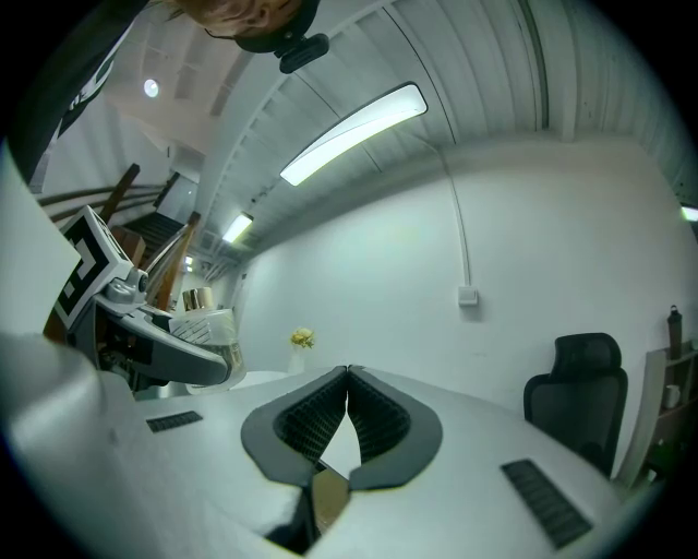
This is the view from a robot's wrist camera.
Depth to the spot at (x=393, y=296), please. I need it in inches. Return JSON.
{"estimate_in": 37.3}
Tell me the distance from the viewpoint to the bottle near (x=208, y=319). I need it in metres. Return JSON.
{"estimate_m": 0.119}
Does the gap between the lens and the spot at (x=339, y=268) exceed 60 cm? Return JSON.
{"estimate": true}
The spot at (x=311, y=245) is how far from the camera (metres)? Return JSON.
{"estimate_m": 1.719}
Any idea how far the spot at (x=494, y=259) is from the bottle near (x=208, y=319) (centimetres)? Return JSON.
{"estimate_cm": 100.6}
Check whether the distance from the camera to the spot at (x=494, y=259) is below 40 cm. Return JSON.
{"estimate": false}
